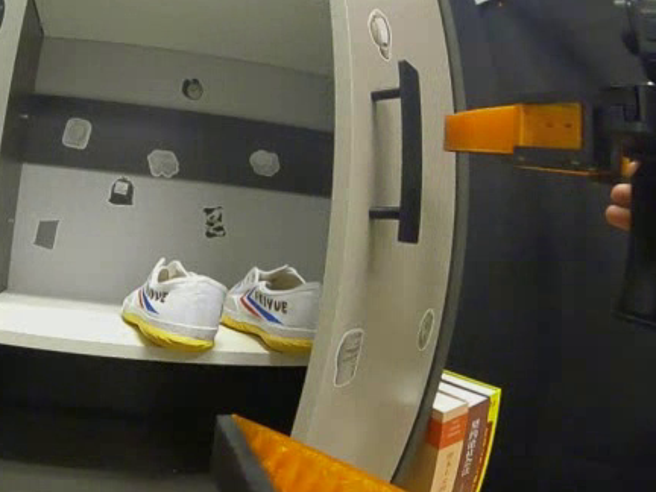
Seen from the camera, of the point at x=120, y=96 and the grey shoe cabinet @ x=176, y=3 the further one is the point at x=120, y=96.
Seen from the camera, of the point at x=52, y=319 and the point at x=160, y=392 the further one is the point at x=160, y=392.
Seen from the camera, of the point at x=85, y=278 and the point at x=283, y=310 the further one is the point at x=85, y=278.
